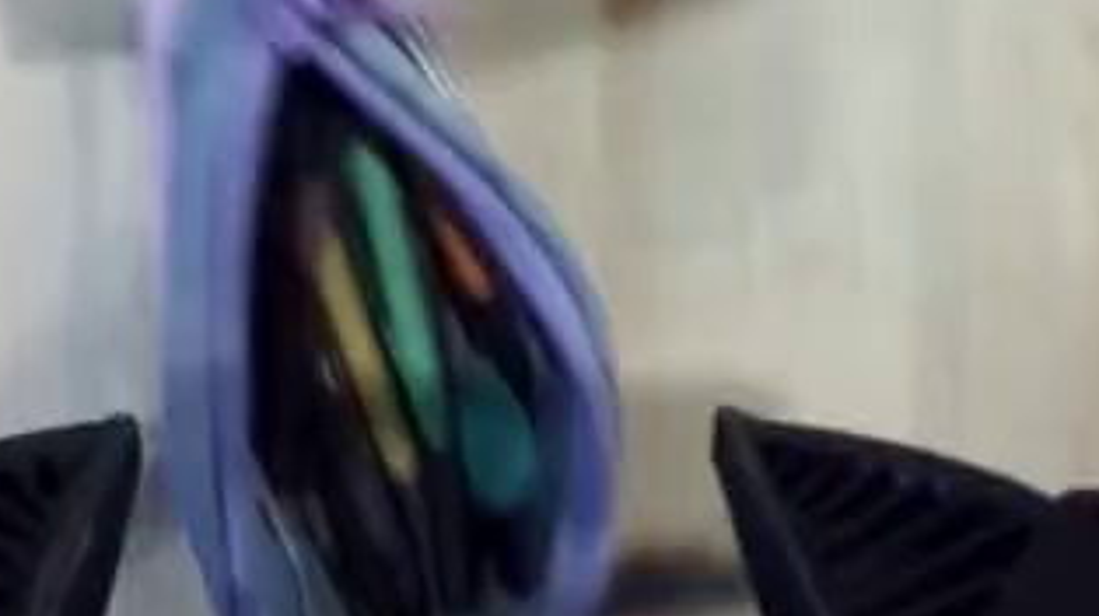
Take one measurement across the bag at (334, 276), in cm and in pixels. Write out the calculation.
Real span ~ 9.0 cm
Endpoints: (166, 336), (536, 206)
Span in pixels = sqrt((536 - 166)**2 + (336 - 206)**2) = 392 px
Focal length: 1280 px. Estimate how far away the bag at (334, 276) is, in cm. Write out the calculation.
Depth = focal length * real span / span in pixels = 1280 * 9.0 / 392 = 29.4 cm
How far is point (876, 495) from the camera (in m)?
0.161
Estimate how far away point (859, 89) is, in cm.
37.9
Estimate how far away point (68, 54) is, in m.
0.375
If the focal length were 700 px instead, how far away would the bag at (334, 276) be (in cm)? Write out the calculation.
Depth = focal length * real span / span in pixels = 700 * 9.0 / 392 = 16.1 cm
